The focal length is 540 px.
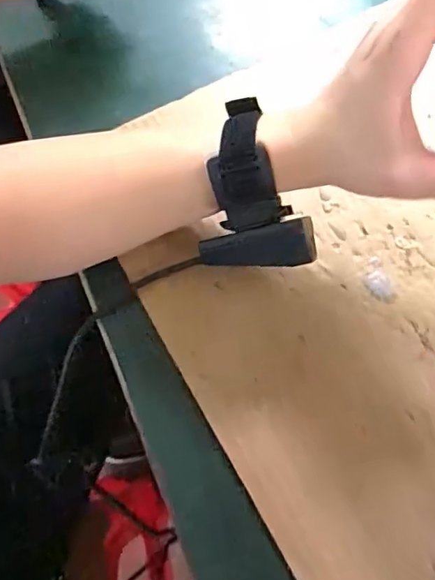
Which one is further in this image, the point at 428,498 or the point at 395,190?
the point at 428,498

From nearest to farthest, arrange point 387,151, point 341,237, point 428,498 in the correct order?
1. point 387,151
2. point 428,498
3. point 341,237

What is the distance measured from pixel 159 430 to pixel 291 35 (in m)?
0.355

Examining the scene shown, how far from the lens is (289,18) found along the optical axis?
47.4 centimetres

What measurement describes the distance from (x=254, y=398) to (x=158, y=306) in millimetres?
83

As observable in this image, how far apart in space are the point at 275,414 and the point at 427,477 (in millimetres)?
93

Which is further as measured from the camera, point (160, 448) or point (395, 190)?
point (160, 448)

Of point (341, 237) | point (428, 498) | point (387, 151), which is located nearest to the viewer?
point (387, 151)

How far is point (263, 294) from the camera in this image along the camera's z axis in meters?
0.373

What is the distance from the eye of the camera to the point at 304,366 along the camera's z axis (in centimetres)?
35.7

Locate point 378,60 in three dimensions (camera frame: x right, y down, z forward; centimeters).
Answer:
(8.0, -11.3, 24.4)

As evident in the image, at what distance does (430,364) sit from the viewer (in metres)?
0.353

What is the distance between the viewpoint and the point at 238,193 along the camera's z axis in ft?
1.037

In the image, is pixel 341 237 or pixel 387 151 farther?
pixel 341 237

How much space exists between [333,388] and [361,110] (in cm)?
17.4

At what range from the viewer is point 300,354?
36.0cm

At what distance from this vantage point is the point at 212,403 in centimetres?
35.2

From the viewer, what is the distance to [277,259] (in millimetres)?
341

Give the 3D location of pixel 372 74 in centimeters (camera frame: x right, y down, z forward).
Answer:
(7.8, -10.7, 24.8)

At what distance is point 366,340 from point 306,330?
3.9 cm

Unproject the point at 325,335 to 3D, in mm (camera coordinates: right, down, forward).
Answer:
(72, 26, 363)

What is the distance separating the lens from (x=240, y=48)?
0.455m
